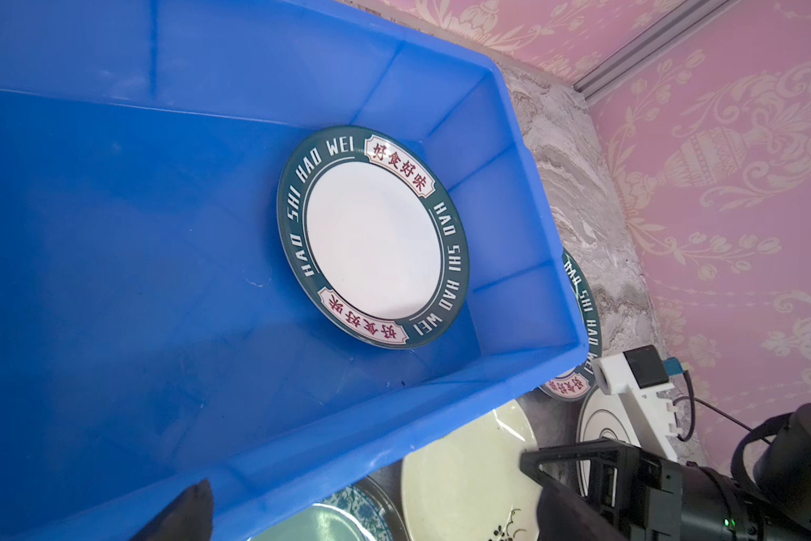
### If the frame stays fixed, which way must the picture move to put the blue plastic bin at [110, 354] in the centre, left or right? Format: JSON
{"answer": "right"}

### Imagine wiping the image blank with a sideways stroke beginning at the left border. Does the blue plastic bin at [110, 354] vanish ahead of the centre point? Format: JSON
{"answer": "yes"}

